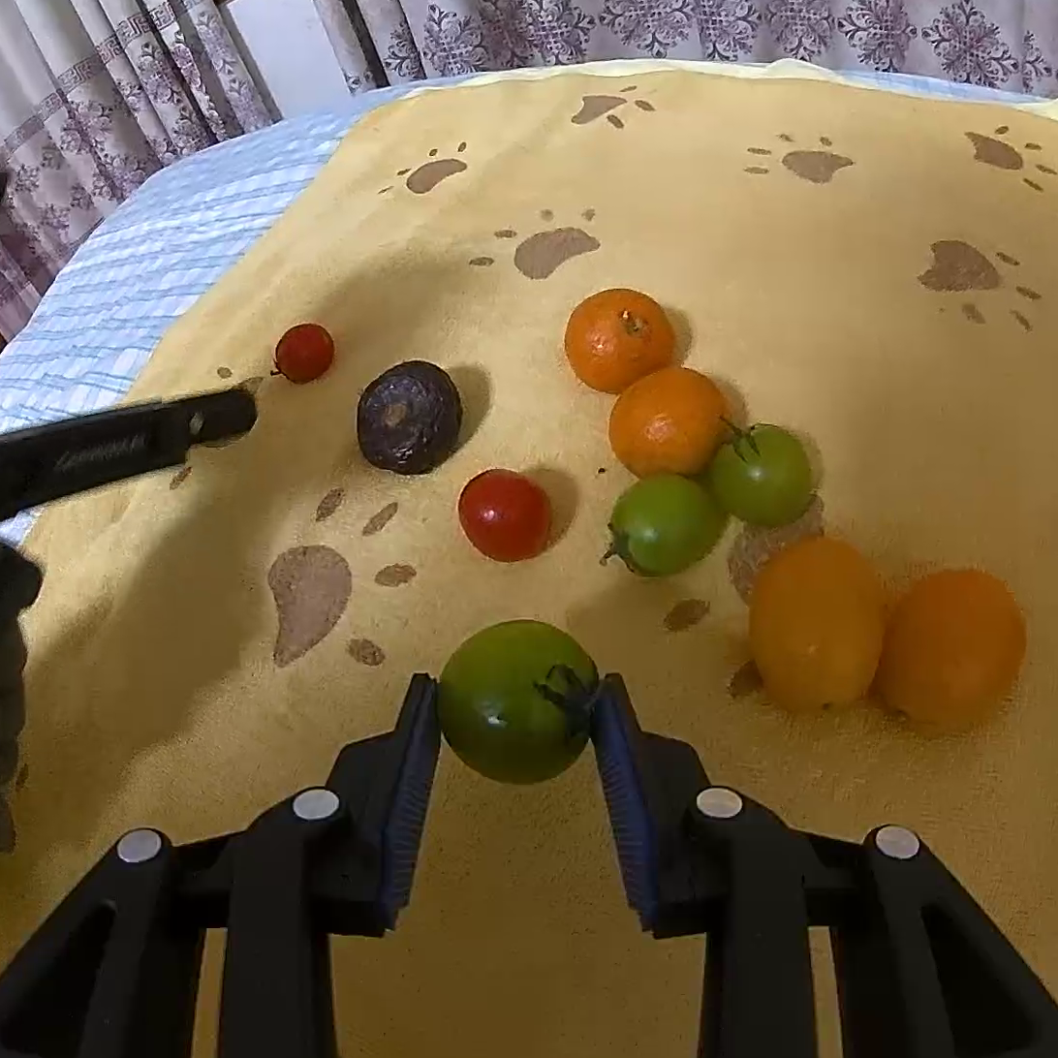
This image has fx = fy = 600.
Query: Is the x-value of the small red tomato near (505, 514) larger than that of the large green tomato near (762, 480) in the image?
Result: no
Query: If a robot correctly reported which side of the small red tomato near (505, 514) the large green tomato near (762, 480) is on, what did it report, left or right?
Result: right
